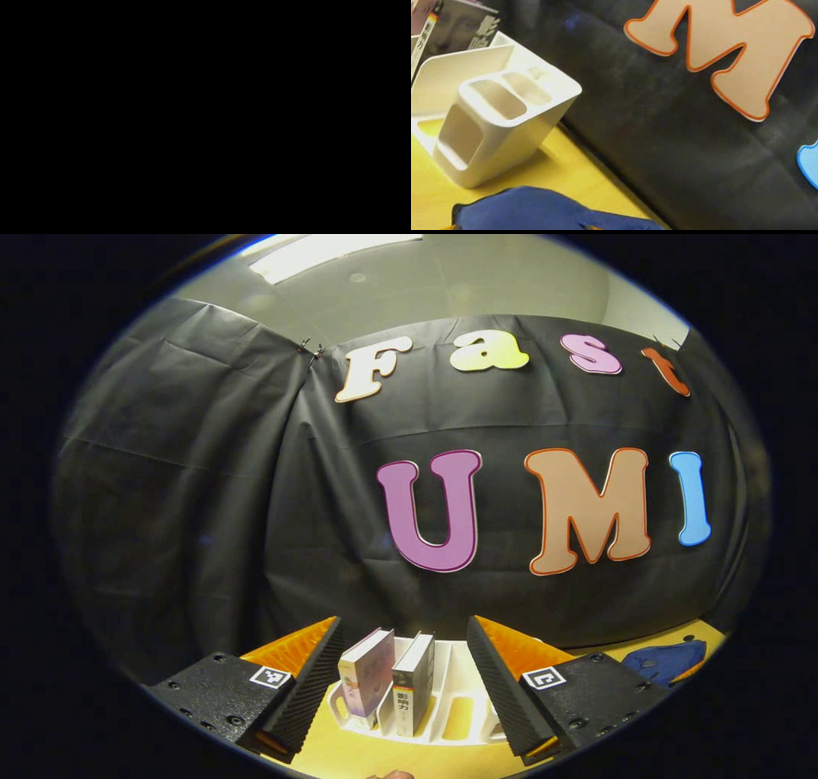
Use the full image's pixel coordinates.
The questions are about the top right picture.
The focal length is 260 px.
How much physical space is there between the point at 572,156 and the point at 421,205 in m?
0.41

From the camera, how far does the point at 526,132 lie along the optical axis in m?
0.35

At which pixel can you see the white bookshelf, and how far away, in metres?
(491,113), 0.282 metres

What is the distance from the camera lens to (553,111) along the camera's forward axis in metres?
0.39

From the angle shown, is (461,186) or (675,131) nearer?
(461,186)

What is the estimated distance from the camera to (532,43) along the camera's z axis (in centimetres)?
65.5

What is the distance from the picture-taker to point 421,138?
305 millimetres

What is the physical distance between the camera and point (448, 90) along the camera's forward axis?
1.218 feet

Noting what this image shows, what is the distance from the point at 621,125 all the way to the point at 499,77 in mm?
345

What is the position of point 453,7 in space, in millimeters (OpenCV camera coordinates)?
(-241, -202, 311)

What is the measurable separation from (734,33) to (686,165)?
0.34 metres

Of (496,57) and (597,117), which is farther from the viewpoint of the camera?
(597,117)

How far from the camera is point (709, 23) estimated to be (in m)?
0.47

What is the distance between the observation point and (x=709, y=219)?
21.43 inches

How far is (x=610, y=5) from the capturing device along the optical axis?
21.45 inches

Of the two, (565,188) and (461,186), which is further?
(565,188)

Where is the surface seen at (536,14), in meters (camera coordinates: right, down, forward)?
(-0.203, -0.327, 0.643)

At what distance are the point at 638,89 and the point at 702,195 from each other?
0.32m
